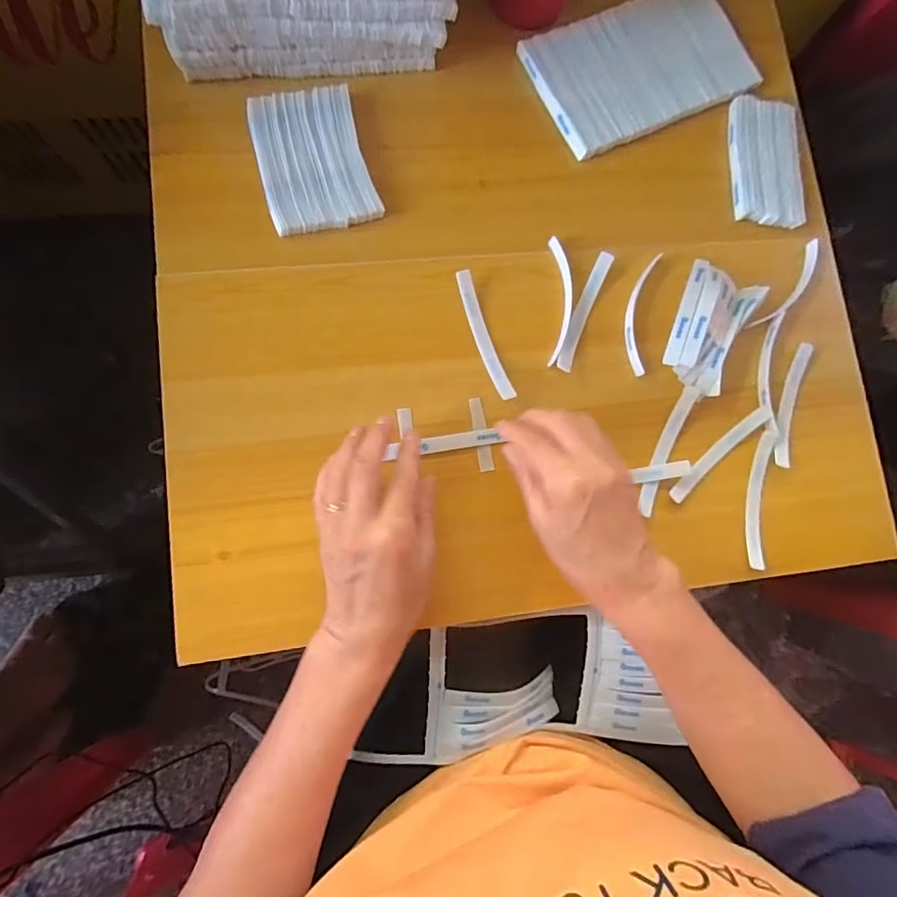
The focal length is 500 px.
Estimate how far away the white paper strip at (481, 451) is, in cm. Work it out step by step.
Edge pixels: (475, 397), (487, 472)
True size ~ 6.1 cm
Size in pixels = sqrt((487 - 475)**2 + (472 - 397)**2) = 76 px
Distance from the camera = focal length * true size / size in pixels = 500 * 6.1 / 76 = 40.1 cm
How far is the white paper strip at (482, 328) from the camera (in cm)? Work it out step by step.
Edge pixels: (458, 271), (508, 400)
True size ~ 11.3 cm
Size in pixels = sqrt((508 - 458)**2 + (400 - 271)**2) = 138 px
Distance from the camera = focal length * true size / size in pixels = 500 * 11.3 / 138 = 40.9 cm
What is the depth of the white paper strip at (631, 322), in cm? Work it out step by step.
Edge pixels: (654, 256), (636, 377)
True size ~ 10.5 cm
Size in pixels = sqrt((654 - 636)**2 + (377 - 256)**2) = 122 px
Distance from the camera = focal length * true size / size in pixels = 500 * 10.5 / 122 = 43.0 cm
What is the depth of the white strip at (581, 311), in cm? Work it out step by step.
Edge pixels: (607, 251), (560, 370)
True size ~ 10.8 cm
Size in pixels = sqrt((607 - 560)**2 + (370 - 251)**2) = 128 px
Distance from the camera = focal length * true size / size in pixels = 500 * 10.8 / 128 = 42.2 cm
